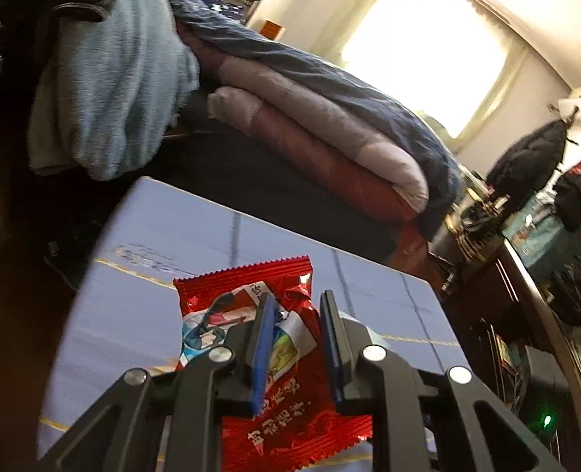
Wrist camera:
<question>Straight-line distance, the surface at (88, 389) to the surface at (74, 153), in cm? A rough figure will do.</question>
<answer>In the real scene, the surface at (88, 389) and the surface at (74, 153) are separated by 33 centimeters, point to point.</answer>
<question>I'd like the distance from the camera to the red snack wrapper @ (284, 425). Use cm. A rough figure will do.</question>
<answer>Seen from the camera, the red snack wrapper @ (284, 425) lies at a depth of 10 centimeters.</answer>
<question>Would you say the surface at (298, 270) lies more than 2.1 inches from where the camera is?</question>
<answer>yes</answer>
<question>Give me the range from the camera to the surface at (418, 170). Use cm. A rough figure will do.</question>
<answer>The camera is separated from the surface at (418, 170) by 53 centimeters.</answer>
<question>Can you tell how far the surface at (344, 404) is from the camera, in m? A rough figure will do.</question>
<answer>The camera sees the surface at (344, 404) at a depth of 0.06 meters.</answer>
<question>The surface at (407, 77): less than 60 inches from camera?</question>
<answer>no</answer>
